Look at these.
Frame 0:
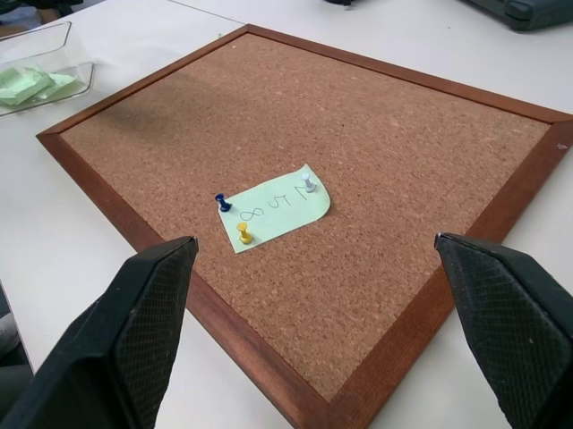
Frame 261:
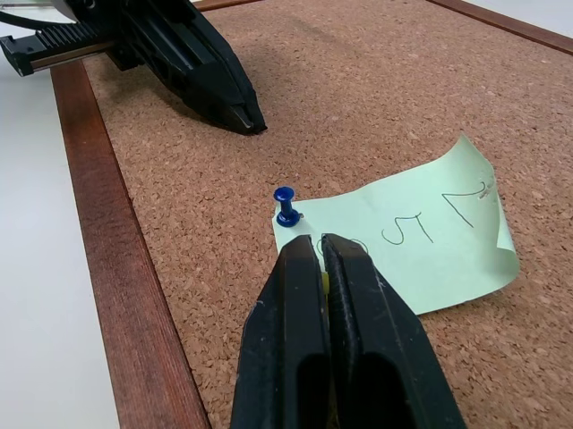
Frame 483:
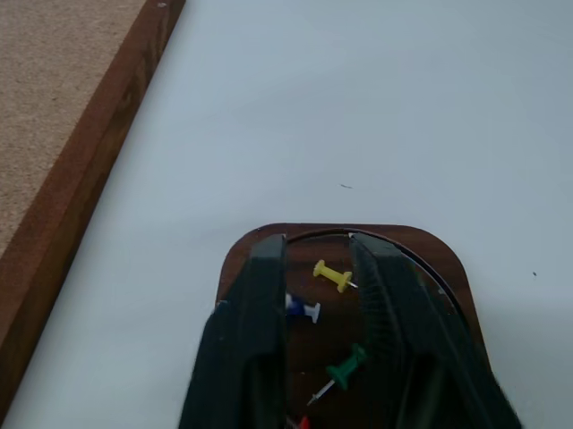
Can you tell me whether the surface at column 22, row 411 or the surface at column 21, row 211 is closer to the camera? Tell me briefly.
That's the surface at column 22, row 411.
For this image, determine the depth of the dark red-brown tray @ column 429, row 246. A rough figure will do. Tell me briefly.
Approximately 0.14 meters.
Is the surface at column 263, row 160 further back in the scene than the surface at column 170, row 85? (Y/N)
N
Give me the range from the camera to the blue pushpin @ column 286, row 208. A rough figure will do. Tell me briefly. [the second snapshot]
About 0.12 meters.
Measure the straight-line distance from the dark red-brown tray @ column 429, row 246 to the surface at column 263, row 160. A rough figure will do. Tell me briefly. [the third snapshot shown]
~0.09 meters
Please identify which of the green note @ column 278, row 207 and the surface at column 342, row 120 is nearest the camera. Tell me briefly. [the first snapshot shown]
The closer one is the green note @ column 278, row 207.
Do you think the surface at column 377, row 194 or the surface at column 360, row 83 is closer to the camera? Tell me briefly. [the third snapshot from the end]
Should be the surface at column 377, row 194.
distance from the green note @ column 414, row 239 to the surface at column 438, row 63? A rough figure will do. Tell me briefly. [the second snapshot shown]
That's roughly 0.14 meters.
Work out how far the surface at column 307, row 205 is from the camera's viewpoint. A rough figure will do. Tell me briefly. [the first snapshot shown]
Depth: 0.24 meters.
